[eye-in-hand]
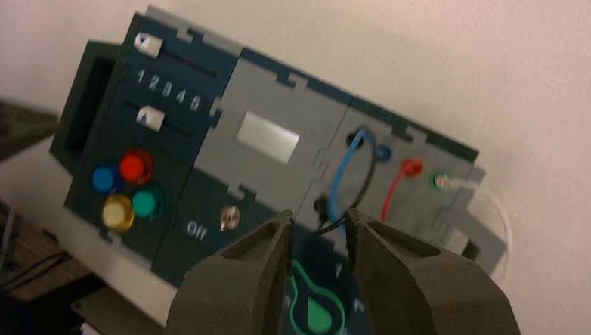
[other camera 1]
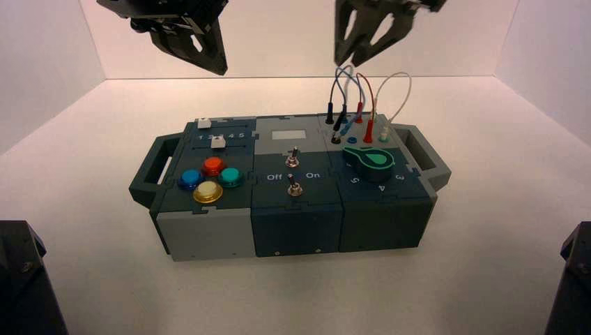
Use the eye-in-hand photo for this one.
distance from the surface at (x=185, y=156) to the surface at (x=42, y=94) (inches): 11.8
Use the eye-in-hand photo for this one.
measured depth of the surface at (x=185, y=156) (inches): 11.2
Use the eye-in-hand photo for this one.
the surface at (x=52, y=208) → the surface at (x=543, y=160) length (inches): 22.9
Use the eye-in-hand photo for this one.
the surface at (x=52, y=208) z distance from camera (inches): 17.3
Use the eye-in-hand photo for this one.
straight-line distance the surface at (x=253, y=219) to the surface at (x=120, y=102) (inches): 6.5
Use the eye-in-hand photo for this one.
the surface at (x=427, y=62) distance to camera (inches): 12.3
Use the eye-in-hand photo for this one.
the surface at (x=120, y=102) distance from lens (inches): 11.7
